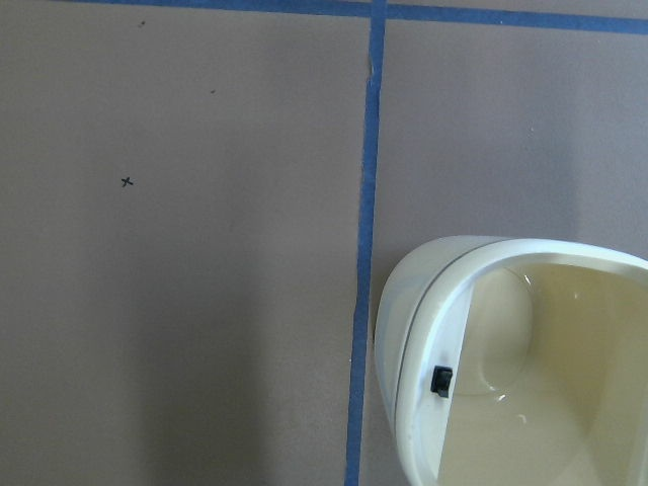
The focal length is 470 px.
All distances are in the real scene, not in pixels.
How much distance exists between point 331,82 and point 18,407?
0.317m

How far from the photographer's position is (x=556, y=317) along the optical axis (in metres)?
0.311

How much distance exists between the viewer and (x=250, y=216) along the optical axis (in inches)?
12.78

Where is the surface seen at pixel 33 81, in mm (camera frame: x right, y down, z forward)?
(-198, -109, 316)

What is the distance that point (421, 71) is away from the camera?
32.1 centimetres

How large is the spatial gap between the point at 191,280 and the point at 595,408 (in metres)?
0.265

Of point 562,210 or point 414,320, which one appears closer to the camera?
point 414,320

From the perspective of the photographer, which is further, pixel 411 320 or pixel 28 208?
pixel 28 208

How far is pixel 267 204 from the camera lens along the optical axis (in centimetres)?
32.4

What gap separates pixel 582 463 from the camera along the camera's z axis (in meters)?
0.269

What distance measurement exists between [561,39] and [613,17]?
3.9cm

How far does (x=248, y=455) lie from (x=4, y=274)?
212 mm

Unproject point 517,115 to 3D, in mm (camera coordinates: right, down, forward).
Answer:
(133, -87, 324)

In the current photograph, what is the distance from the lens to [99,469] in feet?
1.093

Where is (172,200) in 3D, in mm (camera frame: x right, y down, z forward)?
(-105, -28, 323)

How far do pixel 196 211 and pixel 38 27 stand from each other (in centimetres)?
16.2

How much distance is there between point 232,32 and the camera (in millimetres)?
317

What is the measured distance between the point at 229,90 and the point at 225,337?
17.1cm

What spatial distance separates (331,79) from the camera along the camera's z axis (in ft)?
1.050

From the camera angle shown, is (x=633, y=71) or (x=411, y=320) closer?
(x=411, y=320)

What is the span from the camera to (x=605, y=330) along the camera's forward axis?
0.264 metres
